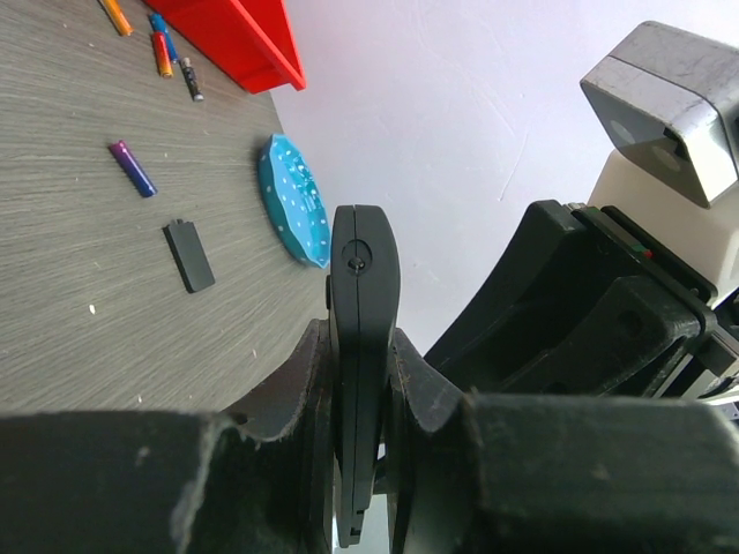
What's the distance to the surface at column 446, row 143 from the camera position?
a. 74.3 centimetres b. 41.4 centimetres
a
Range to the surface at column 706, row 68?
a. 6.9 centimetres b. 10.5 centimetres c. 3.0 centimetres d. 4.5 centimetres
b
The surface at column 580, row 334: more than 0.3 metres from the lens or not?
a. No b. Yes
a
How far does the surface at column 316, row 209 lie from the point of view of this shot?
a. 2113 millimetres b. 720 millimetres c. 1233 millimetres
b
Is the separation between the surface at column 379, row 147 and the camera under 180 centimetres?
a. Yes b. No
a
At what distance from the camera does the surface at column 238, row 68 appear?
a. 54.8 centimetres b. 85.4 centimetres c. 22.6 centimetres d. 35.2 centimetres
a
